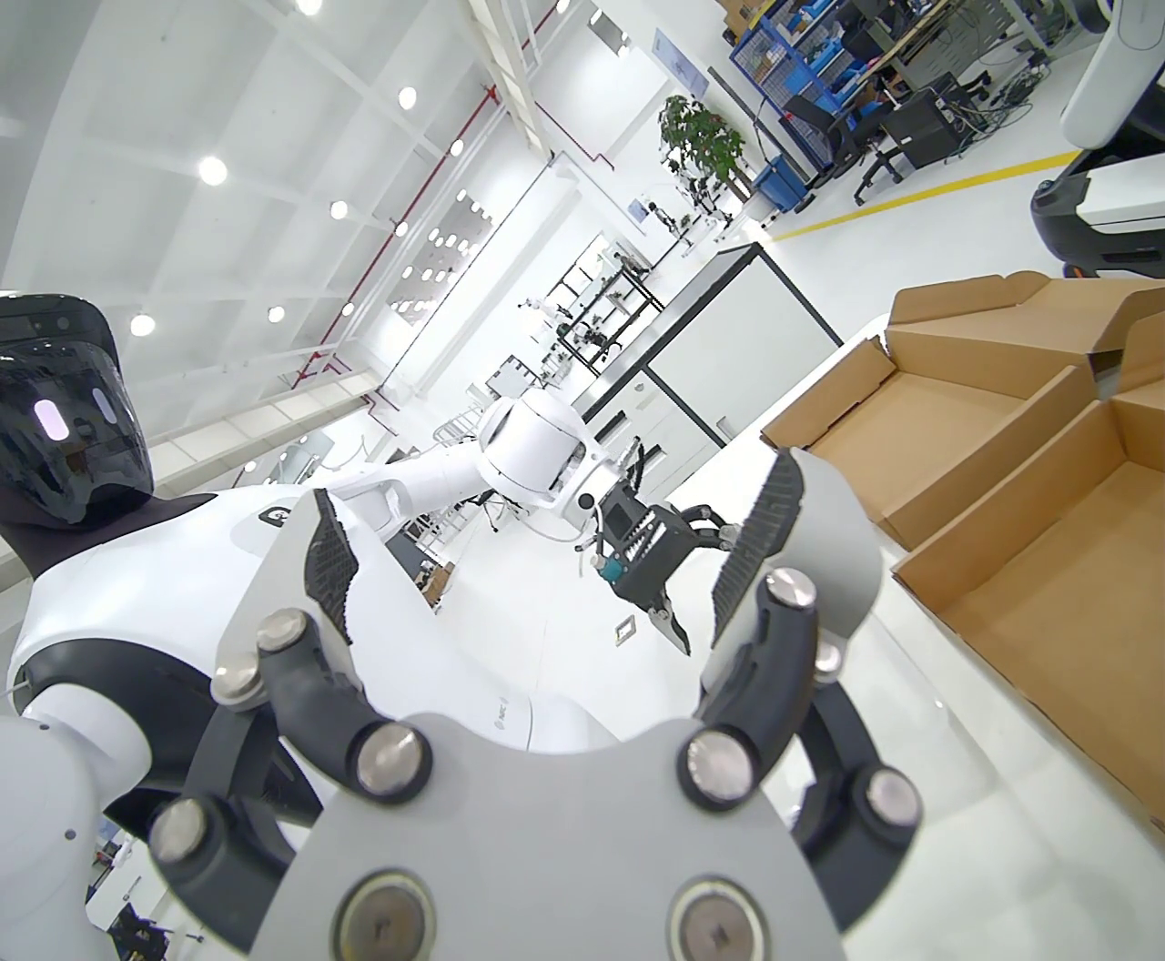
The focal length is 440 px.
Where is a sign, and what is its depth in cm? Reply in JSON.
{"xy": [678, 57], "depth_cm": 396.0}
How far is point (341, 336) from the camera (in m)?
5.962
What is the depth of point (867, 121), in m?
3.148
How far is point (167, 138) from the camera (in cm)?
288.2
